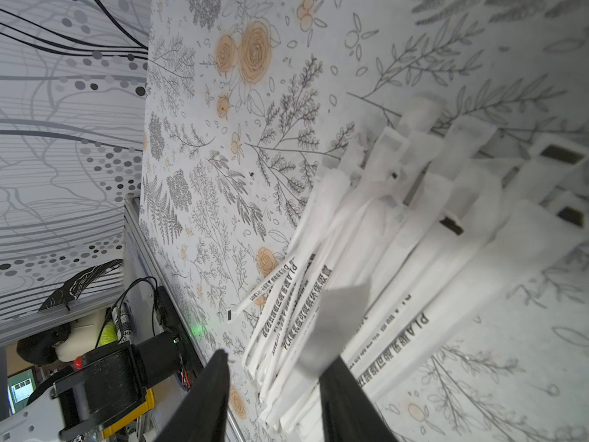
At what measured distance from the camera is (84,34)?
32.1cm

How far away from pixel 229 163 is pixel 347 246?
0.14 m

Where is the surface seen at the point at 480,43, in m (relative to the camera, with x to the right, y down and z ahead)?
(0.074, -0.067, 0.106)

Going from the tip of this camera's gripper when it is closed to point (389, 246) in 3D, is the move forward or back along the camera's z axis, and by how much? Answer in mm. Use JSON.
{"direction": "forward", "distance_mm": 39}

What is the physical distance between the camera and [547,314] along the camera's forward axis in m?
0.11

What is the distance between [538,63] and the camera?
0.319 feet

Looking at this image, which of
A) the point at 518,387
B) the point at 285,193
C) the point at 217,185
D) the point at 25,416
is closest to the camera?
the point at 518,387

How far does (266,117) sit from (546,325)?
187 mm

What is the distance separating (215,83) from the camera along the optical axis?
0.748 ft

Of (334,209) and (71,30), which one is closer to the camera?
(334,209)

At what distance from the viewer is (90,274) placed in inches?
22.44

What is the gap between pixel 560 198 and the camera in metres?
0.10

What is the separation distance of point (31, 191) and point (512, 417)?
626mm

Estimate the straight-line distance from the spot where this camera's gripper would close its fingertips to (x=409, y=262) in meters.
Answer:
0.08

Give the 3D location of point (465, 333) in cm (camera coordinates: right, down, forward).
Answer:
(8.2, 5.1, 12.8)

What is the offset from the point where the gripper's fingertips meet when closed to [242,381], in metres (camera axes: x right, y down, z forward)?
(-0.055, 0.125, 0.192)

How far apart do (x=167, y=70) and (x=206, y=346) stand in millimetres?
340

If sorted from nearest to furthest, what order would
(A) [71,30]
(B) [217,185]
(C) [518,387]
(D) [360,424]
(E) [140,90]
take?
(D) [360,424] < (C) [518,387] < (B) [217,185] < (A) [71,30] < (E) [140,90]

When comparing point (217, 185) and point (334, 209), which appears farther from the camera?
point (217, 185)

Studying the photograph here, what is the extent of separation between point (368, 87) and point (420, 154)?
0.05 m

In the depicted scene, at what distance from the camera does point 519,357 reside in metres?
0.12

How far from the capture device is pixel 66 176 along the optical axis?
412 millimetres

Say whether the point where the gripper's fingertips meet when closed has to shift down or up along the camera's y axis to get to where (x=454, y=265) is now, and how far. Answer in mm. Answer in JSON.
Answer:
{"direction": "up", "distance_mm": 32}

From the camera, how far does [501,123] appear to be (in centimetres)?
10.6

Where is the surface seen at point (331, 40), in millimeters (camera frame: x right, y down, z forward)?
(21, -98, 147)

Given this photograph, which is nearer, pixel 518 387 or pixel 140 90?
pixel 518 387

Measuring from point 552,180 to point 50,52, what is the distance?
1.688 ft
